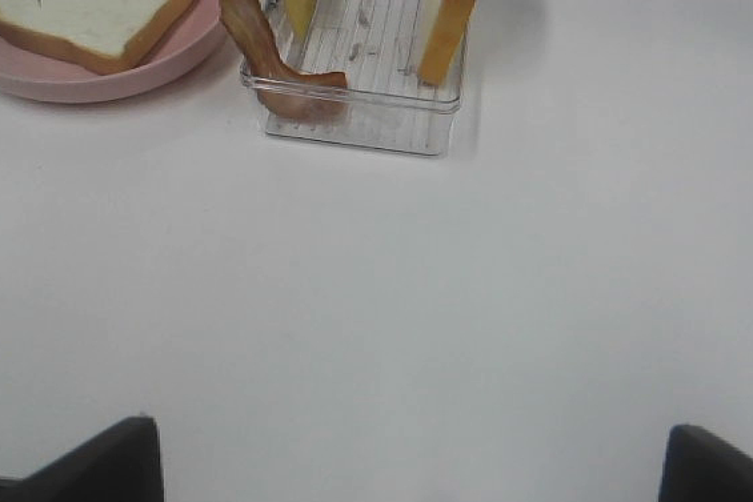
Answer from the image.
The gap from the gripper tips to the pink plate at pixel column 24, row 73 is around 44.0 centimetres.
